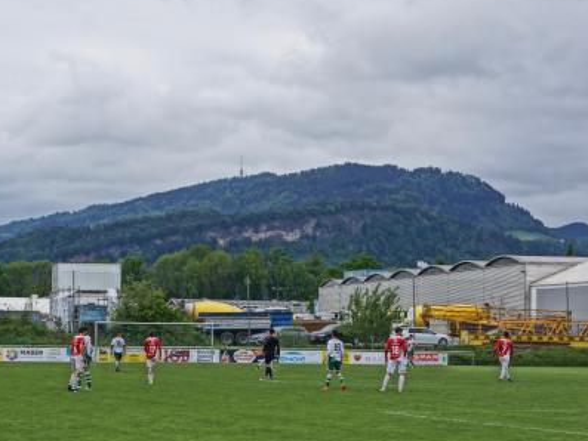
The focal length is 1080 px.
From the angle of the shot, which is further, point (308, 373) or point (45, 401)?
point (308, 373)

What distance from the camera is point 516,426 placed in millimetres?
21937

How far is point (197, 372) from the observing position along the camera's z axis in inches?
1974

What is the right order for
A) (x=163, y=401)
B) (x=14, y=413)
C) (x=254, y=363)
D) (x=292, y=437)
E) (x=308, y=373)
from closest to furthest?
1. (x=292, y=437)
2. (x=14, y=413)
3. (x=163, y=401)
4. (x=308, y=373)
5. (x=254, y=363)

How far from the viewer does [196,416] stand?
939 inches

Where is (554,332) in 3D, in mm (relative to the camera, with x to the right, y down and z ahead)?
(18914, 8119, 78362)

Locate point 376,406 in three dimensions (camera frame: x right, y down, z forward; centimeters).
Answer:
(214, 480, 2780)

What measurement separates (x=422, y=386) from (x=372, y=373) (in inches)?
509

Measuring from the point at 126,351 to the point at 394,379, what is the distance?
78.0 ft

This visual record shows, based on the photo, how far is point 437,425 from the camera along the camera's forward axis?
2222 centimetres

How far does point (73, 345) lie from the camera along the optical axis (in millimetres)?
32524

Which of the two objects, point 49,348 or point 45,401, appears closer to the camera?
point 45,401

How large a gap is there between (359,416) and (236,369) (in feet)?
102

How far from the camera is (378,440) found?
63.0 ft

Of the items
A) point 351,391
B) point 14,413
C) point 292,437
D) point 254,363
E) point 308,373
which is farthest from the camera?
point 254,363

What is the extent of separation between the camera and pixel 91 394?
1262 inches

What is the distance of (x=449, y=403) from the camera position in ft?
95.9

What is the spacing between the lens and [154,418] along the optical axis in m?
23.4

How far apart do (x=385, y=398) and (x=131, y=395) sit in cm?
744

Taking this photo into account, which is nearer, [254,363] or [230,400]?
[230,400]

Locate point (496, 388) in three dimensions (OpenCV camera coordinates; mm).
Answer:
(7068, 5857, 37554)

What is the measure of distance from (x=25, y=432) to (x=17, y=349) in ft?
152

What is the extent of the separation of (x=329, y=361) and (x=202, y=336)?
39886 mm
